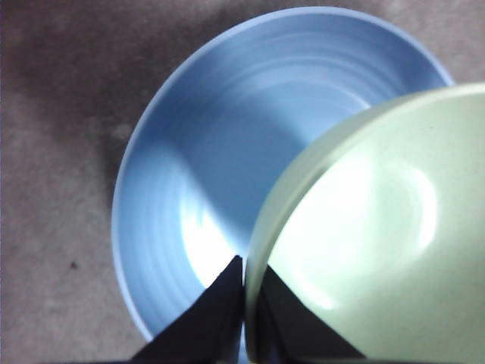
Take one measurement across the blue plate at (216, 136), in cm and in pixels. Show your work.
True size: about 16.3 cm
Edge pixels: (113, 246), (380, 19)
Size in pixels = sqrt((380 - 113)^2 + (246 - 19)^2) = 350 px
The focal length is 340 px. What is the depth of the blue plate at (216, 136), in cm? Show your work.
Depth = focal length * true size / size in pixels = 340 * 16.3 / 350 = 15.8 cm
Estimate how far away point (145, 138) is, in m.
0.151
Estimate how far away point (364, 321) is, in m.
0.159
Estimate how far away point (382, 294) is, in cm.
16.5
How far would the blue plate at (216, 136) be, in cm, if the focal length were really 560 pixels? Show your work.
Depth = focal length * true size / size in pixels = 560 * 16.3 / 350 = 26.1 cm
